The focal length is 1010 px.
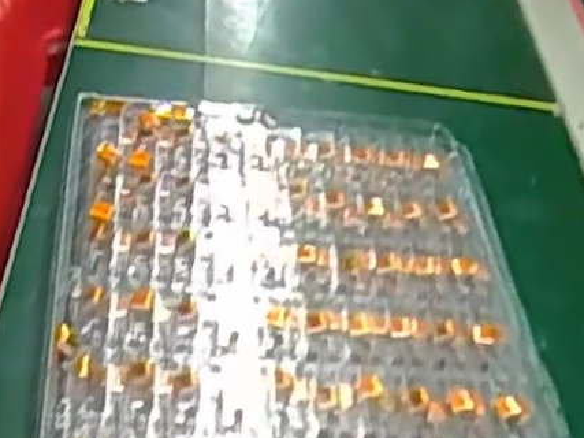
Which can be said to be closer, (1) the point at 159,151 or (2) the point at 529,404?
(2) the point at 529,404

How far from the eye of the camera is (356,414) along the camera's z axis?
1.268 feet

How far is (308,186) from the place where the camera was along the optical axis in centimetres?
49.3

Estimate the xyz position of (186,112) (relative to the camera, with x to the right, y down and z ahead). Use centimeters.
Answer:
(-5.4, -5.4, 51.7)

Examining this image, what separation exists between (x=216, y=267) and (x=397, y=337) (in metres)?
0.082

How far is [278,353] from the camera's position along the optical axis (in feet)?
1.334

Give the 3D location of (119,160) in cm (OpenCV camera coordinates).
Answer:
(-8.2, -2.8, 47.5)

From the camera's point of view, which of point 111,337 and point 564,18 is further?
point 564,18

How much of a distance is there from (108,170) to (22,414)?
12.7 cm

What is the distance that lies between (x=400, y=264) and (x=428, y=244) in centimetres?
2.3

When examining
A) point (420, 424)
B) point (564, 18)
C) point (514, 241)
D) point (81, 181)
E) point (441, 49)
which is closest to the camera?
point (420, 424)

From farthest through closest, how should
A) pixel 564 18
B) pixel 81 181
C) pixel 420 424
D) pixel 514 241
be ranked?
pixel 564 18 → pixel 514 241 → pixel 81 181 → pixel 420 424

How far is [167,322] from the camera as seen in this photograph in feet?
1.332

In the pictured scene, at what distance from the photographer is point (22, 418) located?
0.401m

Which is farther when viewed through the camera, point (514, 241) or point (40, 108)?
point (40, 108)

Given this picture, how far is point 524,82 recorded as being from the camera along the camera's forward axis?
661 mm

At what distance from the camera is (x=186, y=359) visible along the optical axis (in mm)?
393

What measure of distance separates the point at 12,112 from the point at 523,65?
82.3 centimetres

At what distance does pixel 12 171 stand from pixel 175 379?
1.041m

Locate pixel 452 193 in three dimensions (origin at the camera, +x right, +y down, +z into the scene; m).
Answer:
(0.079, -0.012, 0.511)

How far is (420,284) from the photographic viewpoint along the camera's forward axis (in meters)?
0.453

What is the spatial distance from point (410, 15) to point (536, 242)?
0.231 meters

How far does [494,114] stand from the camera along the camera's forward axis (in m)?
0.629
